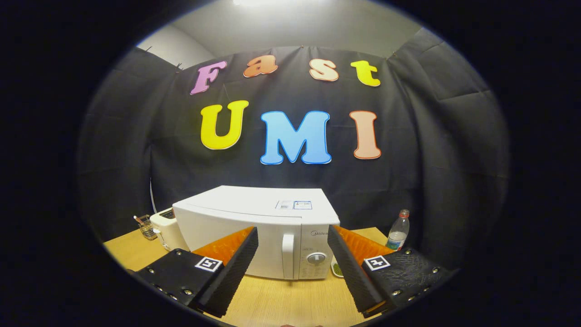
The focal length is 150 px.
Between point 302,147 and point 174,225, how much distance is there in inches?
25.73

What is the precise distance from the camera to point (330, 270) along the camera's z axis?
0.330 metres

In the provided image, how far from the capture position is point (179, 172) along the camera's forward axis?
2.319ft

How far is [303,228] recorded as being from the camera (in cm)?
24.0

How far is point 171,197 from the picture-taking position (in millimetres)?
703

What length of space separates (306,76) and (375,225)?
3.316ft

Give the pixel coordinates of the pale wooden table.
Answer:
[282, 304]

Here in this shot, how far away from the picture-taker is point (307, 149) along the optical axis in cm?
70.3

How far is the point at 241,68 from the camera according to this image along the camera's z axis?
0.705 meters

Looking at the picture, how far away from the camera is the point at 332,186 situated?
0.692 meters

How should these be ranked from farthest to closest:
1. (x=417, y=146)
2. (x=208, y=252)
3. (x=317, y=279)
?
(x=417, y=146) → (x=317, y=279) → (x=208, y=252)

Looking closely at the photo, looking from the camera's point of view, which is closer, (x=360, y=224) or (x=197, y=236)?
(x=197, y=236)

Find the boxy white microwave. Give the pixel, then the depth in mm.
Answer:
(266, 245), 251 mm

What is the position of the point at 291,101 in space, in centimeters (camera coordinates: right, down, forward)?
(-1.6, -40.3, 69.5)

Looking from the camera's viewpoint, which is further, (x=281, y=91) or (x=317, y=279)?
(x=281, y=91)

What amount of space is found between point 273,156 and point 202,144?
17.00 inches

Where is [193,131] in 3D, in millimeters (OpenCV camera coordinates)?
(-601, -259, 709)

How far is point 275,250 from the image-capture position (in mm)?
252

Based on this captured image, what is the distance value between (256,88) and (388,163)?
0.855 m
